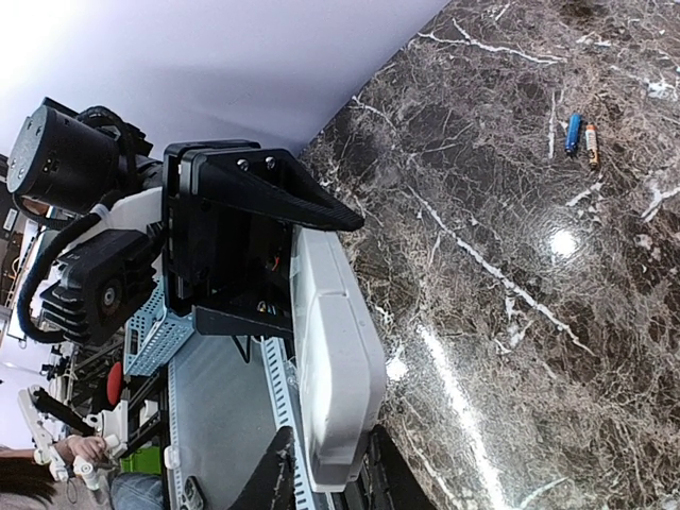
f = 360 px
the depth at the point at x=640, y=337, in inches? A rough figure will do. 8 in
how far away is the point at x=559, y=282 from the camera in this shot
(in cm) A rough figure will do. 26 cm
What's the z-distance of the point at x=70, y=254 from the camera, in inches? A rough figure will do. 5 in
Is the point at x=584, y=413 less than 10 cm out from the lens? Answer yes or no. no
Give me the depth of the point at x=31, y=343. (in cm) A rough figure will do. 242 cm
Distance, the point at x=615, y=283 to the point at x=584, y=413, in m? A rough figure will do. 0.10 m
